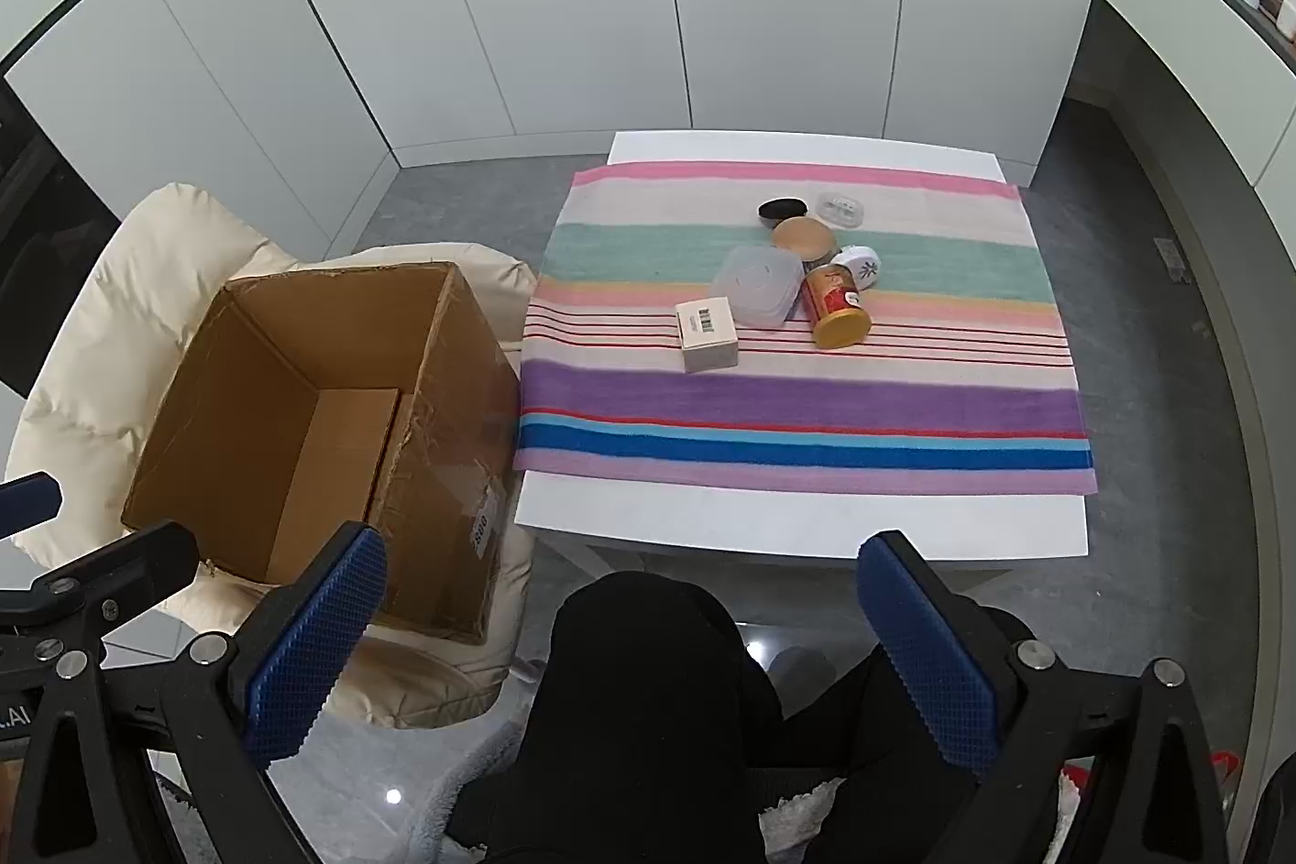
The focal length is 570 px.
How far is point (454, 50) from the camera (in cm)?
119.1
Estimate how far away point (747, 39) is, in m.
1.041
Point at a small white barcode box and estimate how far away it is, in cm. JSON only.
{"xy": [708, 334], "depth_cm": 50.8}
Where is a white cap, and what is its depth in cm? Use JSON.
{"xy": [859, 268], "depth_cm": 52.1}
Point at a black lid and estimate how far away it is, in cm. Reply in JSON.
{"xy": [781, 209], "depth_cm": 60.8}
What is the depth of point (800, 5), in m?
0.935
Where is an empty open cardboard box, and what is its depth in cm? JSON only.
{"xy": [313, 424], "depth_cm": 63.5}
